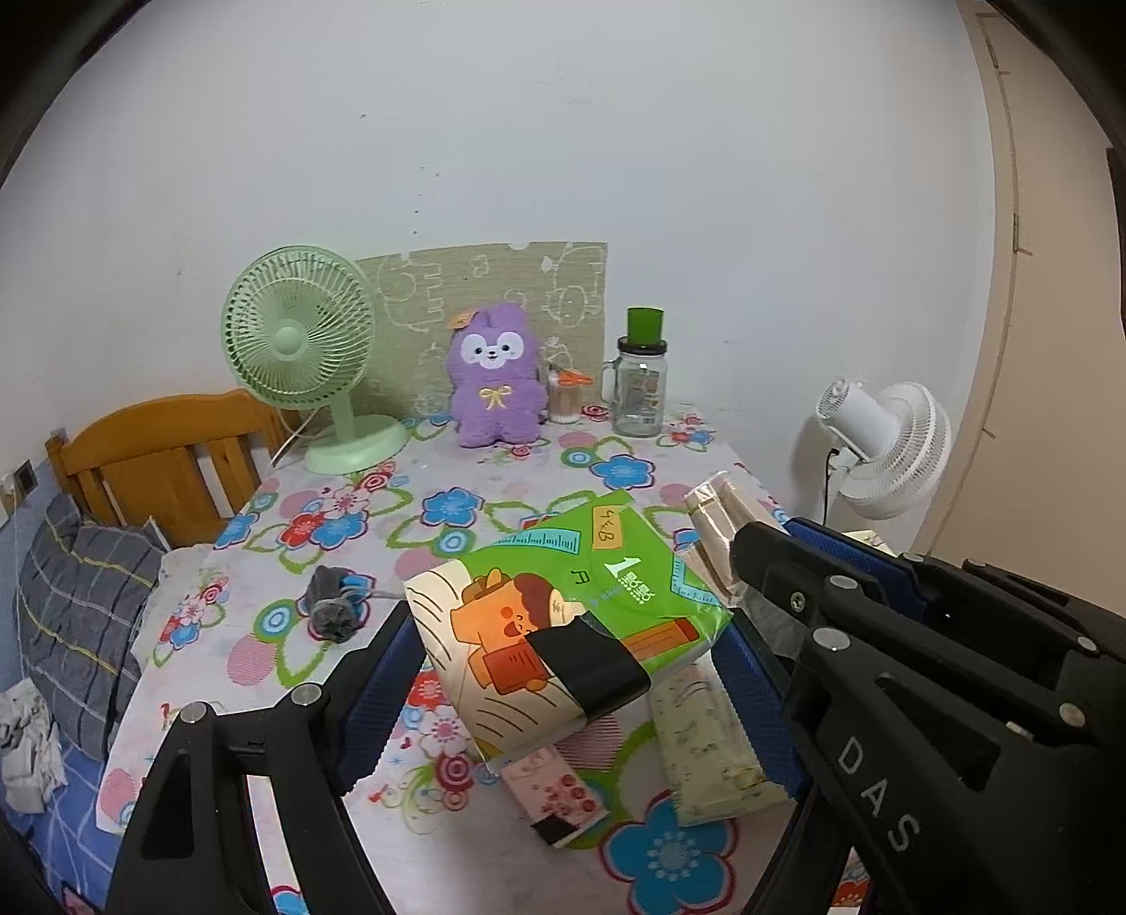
[request] Which is narrower when measured in real life, the green pack at (549, 627) or the purple plush toy at (490, 363)?
A. the purple plush toy
B. the green pack
[reply] B
[request] If the robot picked up the green desk fan at (299, 312), which horizontal direction would it need to carry it to reach the green pack at (549, 627)?
A. right
B. left
[reply] A
[request] Depth relative to the camera, the green desk fan at (299, 312) vs the purple plush toy at (490, 363): closer or farther?
A. closer
B. farther
[reply] A
[request] With the green desk fan at (299, 312) as the destination, does the green pack at (549, 627) travel closer to the camera or farther from the camera?
A. closer
B. farther
[reply] B
[request] Image question: is the purple plush toy at (490, 363) up or down from the green pack at (549, 627)?
A. up
B. down
[reply] A
[request] left or right: which way does the purple plush toy at (490, 363) go to reach the green desk fan at (299, 312)?
A. right
B. left
[reply] B
[request] In the displayed image, does the green desk fan at (299, 312) lie down or up relative to the green pack at (549, 627)?
A. up
B. down
[reply] A
